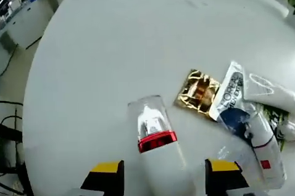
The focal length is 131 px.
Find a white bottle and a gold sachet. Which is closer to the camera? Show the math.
White bottle: at (169, 182), depth: about 9.7 cm
Gold sachet: at (198, 93), depth: about 16.6 cm
Comparison: 9.7 < 16.6
Closer to the camera: white bottle
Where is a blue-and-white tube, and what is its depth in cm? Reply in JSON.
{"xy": [229, 92], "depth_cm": 16.8}
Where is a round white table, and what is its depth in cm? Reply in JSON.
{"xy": [116, 46], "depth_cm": 19.6}
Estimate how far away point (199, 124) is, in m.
0.154
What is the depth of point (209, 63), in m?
0.188
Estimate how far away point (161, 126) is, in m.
0.114
